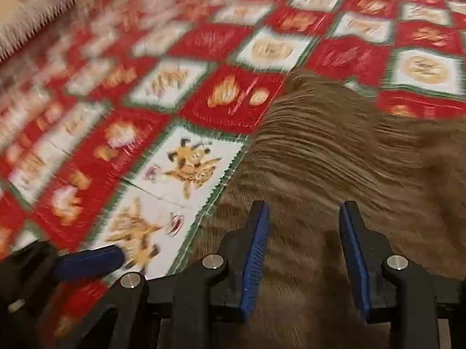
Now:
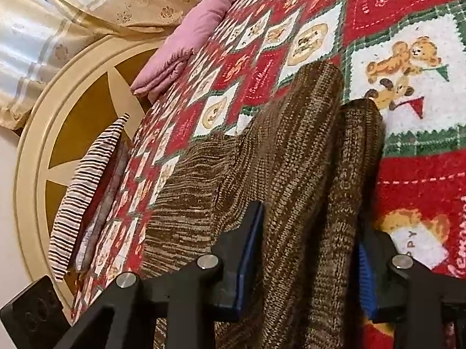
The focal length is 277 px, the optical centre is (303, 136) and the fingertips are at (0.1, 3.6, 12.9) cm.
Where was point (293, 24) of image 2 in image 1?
[386, 32]
